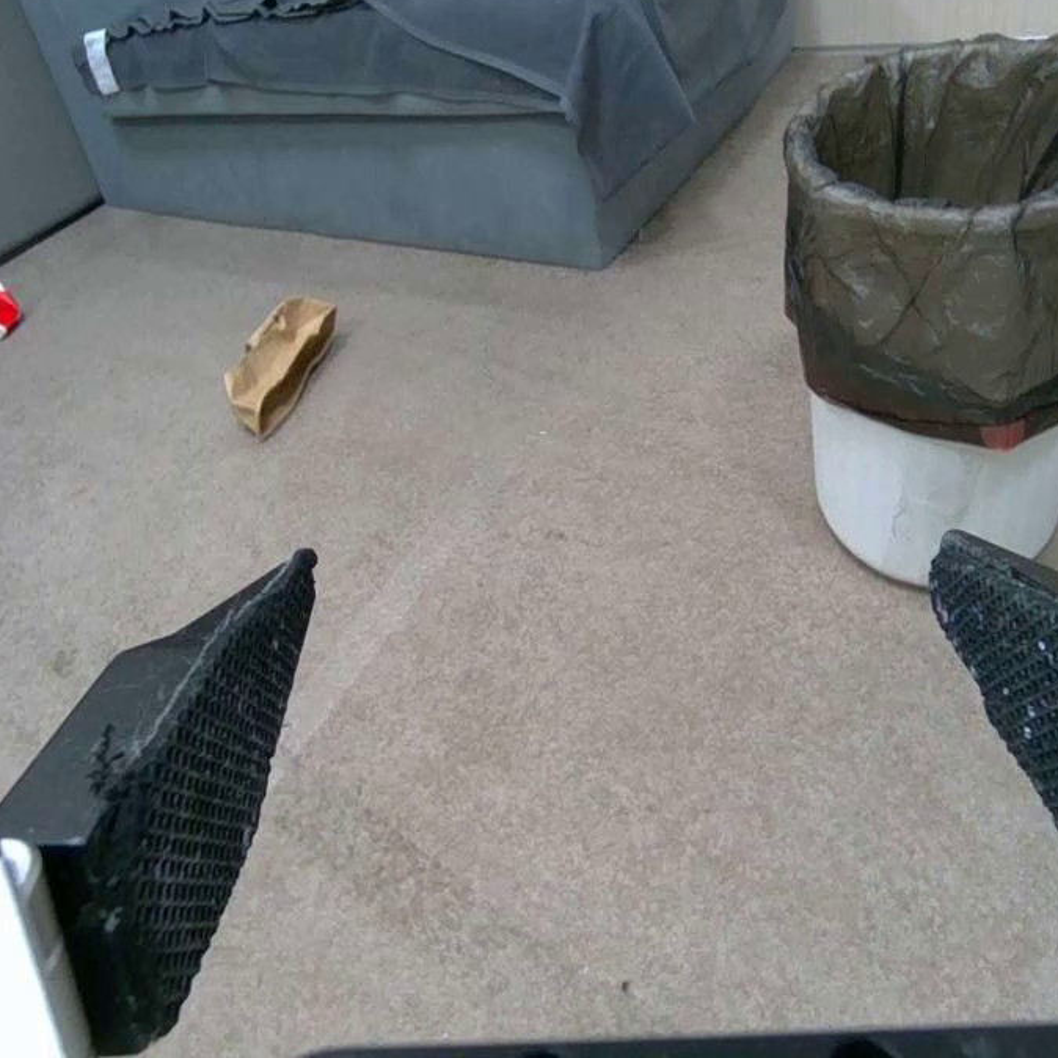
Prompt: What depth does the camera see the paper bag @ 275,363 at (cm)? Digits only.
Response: 106.2

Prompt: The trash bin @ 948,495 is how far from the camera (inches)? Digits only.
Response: 23.0

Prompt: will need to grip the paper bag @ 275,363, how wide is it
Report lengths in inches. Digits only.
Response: 3.7

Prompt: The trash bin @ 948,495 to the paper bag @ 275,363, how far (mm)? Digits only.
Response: 854

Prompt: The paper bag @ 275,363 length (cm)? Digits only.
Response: 18.9

